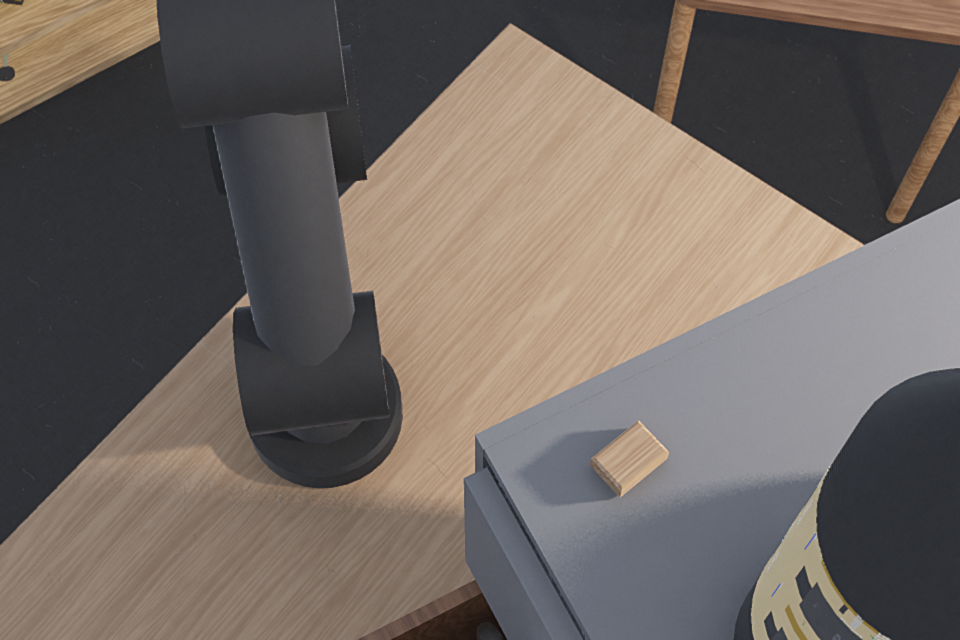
Q1. Along the viewing direction, how far away is pixel (98, 634), in millimeters? Leave out the unit.
A1. 1100

Q2. How far is the block at (629, 458) from where the picture was taken, in millimeters? Leave out the unit.
A2. 579

Q3. Is pixel (644, 413) farther from the camera than pixel (189, 49), or is it the other way around?
A3. pixel (189, 49)

Q4. Can you tell if pixel (226, 361) is closer to the camera than pixel (307, 406)?
A4. no

Q5. Distance of pixel (40, 323) from the lens, in millimeters? Leave out the unit.
A5. 2052

Q6. What is the Euclidean distance between pixel (307, 406) and the block at (629, 458), in millimeters? Leave out the unit.
A6. 505

